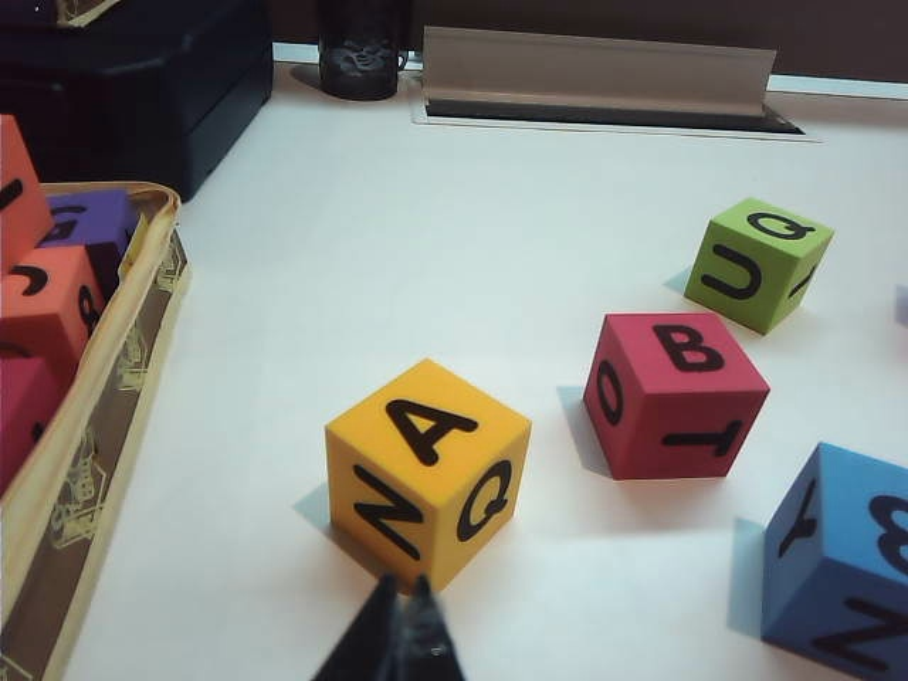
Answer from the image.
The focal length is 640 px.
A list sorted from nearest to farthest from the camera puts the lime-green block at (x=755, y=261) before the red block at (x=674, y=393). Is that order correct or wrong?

wrong

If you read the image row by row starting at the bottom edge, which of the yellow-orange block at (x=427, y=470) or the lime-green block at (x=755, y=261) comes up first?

the yellow-orange block

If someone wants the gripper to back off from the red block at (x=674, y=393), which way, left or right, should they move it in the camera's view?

left

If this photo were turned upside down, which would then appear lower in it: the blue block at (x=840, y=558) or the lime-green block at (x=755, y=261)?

the lime-green block

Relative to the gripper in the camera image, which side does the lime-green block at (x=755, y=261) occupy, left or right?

right

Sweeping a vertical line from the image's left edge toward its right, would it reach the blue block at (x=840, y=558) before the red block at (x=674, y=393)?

no

